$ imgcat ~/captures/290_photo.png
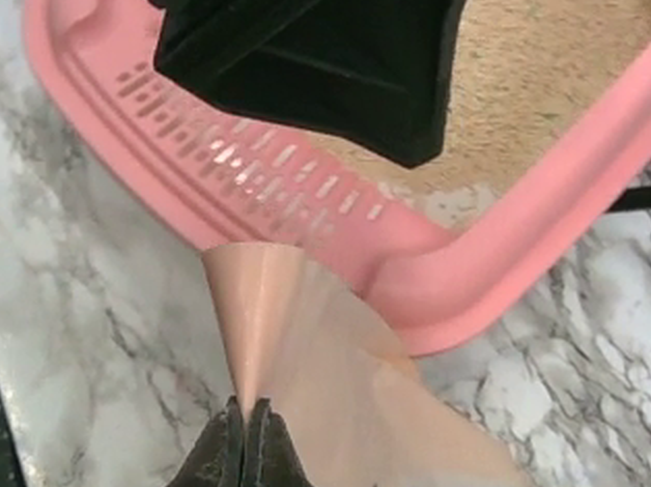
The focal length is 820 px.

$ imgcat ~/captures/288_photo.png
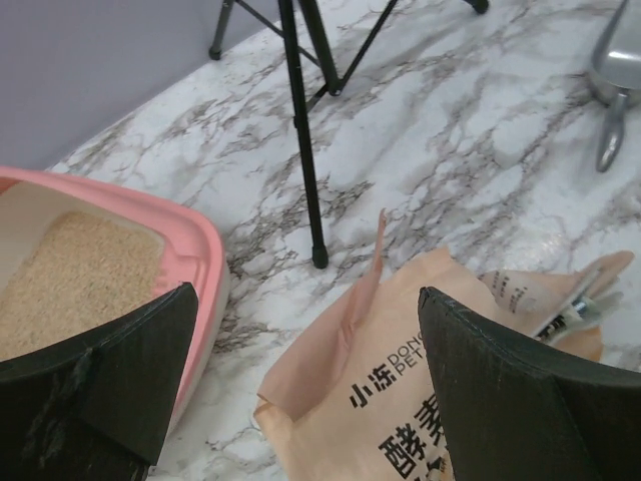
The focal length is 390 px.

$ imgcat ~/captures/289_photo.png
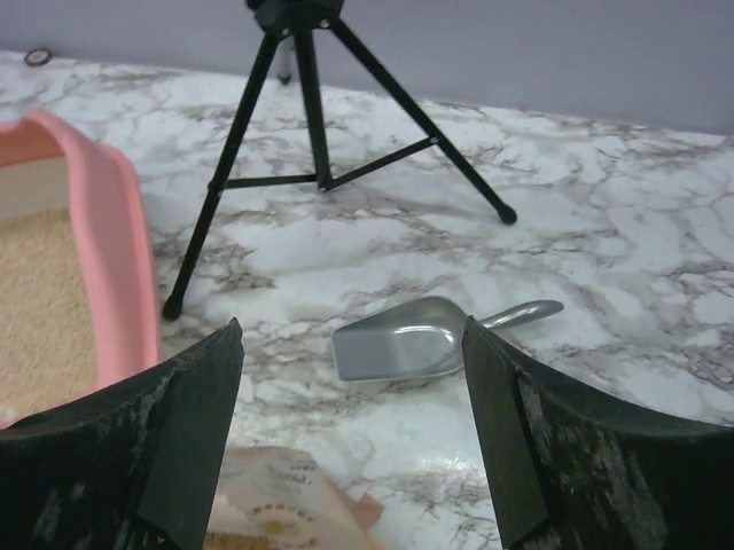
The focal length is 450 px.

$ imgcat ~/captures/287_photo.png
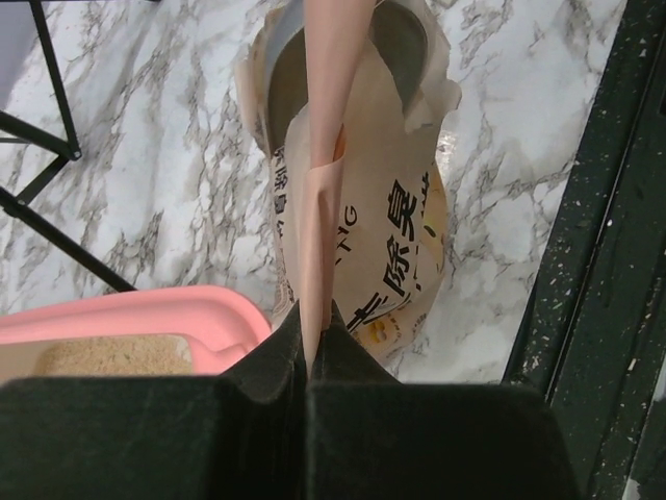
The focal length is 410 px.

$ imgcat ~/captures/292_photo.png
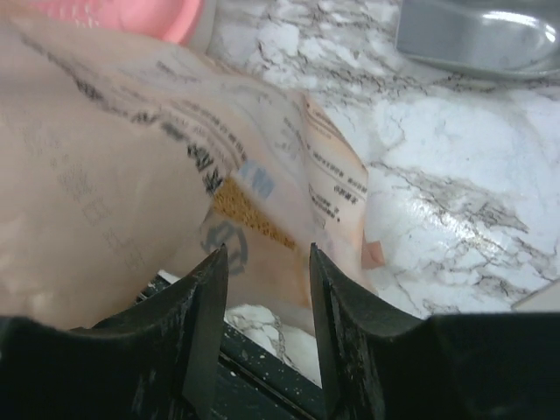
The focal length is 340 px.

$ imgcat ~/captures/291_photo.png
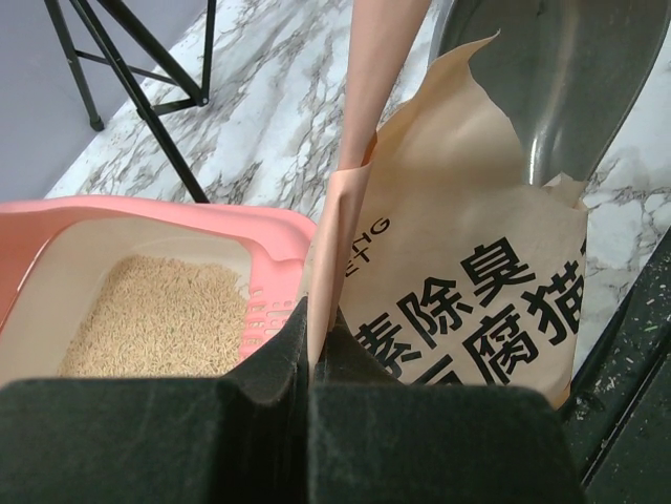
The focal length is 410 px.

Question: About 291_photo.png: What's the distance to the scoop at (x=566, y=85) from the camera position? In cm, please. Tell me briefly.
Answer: About 15.6 centimetres.

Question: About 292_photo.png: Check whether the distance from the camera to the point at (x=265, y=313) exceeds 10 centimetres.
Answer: yes

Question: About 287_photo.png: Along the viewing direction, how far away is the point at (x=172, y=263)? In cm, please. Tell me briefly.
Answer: Estimated at 43.3 centimetres.

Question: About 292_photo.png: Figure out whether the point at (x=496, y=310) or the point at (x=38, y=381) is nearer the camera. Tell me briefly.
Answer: The point at (x=38, y=381), it seems.

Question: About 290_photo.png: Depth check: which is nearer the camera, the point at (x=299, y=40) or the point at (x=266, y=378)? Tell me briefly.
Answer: The point at (x=266, y=378) is closest.

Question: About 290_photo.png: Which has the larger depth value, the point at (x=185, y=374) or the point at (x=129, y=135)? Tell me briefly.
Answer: I'd go with the point at (x=185, y=374).

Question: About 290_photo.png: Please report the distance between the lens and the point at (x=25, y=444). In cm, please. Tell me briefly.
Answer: About 40.1 centimetres.

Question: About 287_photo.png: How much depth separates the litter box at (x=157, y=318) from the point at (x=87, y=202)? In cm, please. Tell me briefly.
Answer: It's 18.1 centimetres deeper.

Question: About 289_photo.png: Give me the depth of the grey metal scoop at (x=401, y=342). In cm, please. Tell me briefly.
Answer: It's about 46.8 centimetres away.

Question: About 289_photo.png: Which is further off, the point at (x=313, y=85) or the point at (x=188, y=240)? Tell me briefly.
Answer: The point at (x=188, y=240) is the more distant one.

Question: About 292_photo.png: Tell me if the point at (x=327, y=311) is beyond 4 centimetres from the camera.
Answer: yes

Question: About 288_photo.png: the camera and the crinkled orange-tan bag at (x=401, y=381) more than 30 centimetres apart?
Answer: no

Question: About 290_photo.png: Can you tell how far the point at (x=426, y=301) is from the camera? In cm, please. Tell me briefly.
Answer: 34.9 centimetres.

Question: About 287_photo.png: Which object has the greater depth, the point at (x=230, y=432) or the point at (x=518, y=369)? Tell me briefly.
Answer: The farther one is the point at (x=518, y=369).

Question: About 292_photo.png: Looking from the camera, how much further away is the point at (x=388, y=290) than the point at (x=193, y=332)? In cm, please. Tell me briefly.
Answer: About 21.0 centimetres.

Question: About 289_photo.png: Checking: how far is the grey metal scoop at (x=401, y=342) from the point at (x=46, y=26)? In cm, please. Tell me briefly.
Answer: Straight line: 70.1 centimetres.

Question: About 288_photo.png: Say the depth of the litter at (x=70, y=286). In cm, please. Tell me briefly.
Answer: Depth: 49.9 centimetres.

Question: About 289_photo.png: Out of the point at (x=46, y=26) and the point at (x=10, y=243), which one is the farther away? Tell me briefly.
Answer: The point at (x=46, y=26) is the farther one.

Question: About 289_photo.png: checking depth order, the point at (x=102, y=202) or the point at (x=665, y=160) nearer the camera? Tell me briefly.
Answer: The point at (x=102, y=202), by the look of it.

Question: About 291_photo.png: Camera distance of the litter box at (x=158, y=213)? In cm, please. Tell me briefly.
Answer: Looks like 32.2 centimetres.

